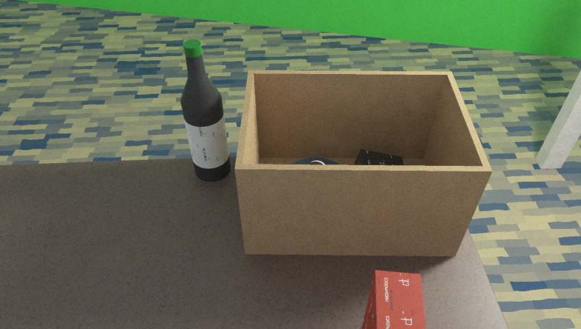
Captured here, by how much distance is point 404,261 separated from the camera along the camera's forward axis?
835 millimetres

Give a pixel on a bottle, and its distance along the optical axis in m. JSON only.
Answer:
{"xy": [204, 118], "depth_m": 0.855}

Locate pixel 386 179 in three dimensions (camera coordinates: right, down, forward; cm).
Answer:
(14.5, 2.3, 70.3)

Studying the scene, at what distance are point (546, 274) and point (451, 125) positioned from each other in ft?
4.330

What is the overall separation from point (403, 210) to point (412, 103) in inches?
10.08

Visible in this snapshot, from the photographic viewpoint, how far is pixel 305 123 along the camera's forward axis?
0.950 metres

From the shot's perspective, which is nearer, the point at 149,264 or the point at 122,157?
the point at 149,264

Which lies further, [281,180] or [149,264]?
[149,264]

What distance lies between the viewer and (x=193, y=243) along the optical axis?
86.3 centimetres

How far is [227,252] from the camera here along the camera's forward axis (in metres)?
0.849

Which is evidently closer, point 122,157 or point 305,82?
point 305,82

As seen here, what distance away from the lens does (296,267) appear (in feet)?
2.711

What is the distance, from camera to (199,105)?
0.837m

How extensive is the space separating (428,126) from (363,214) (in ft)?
0.973

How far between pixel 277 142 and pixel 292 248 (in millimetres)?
253

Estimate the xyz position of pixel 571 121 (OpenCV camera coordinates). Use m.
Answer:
(1.222, -0.186, 2.027)

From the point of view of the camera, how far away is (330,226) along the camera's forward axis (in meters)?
0.785

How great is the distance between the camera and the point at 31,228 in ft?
2.913
